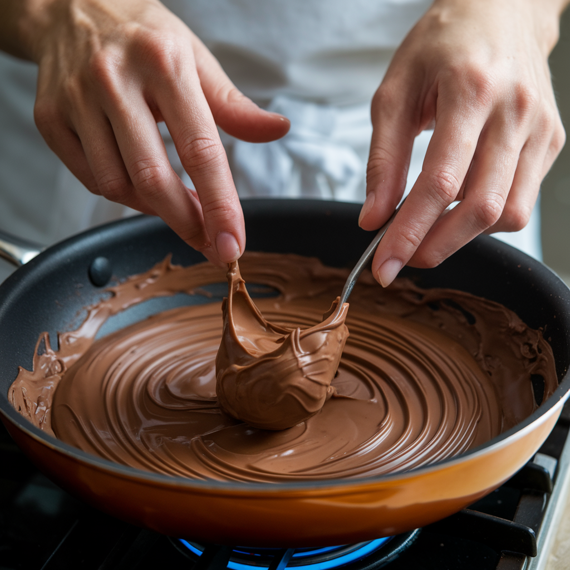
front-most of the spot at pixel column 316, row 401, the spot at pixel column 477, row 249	the spot at pixel column 316, row 401
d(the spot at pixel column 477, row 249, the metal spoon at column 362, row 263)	7.0 cm
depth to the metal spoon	35.8 cm
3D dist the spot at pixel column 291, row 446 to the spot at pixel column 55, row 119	16.1 cm
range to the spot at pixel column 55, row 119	35.1 cm
